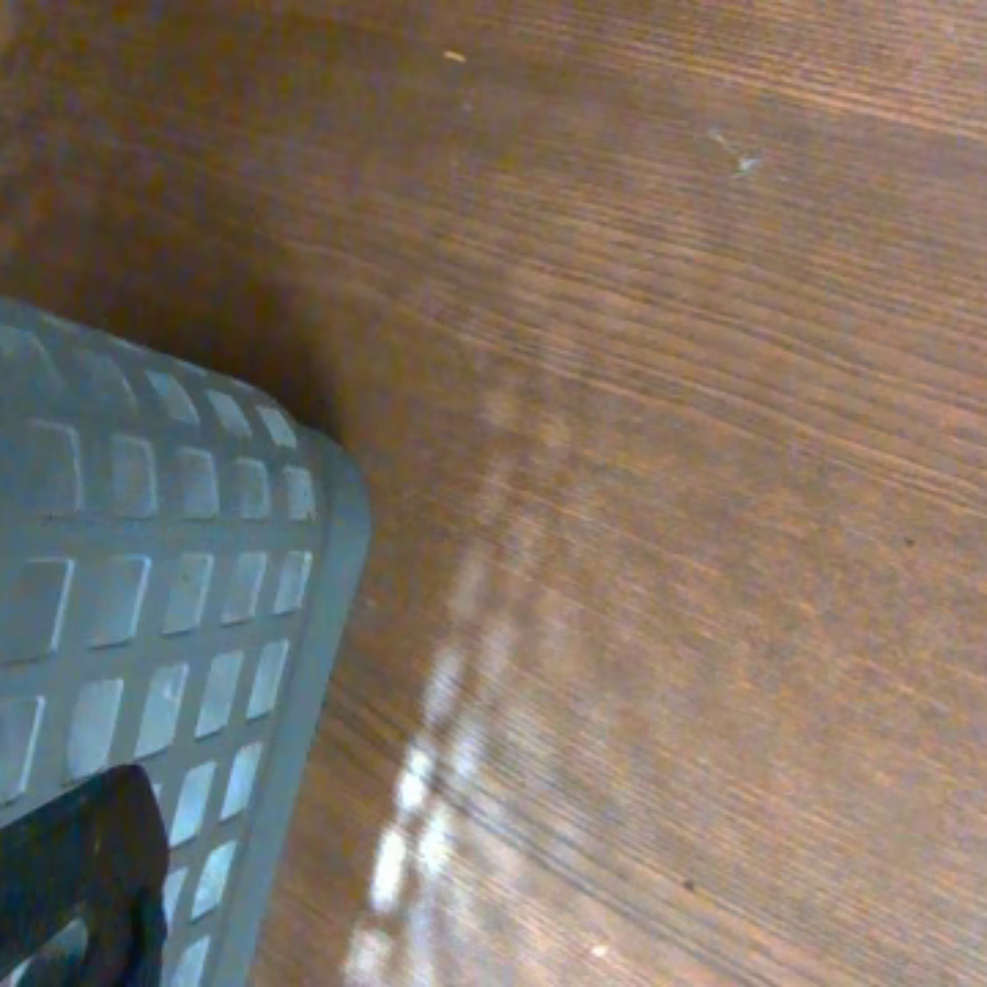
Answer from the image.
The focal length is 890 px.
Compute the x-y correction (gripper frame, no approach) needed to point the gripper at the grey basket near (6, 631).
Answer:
left: 133 millimetres and down: 41 millimetres
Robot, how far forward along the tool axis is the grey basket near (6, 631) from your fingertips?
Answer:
91 millimetres
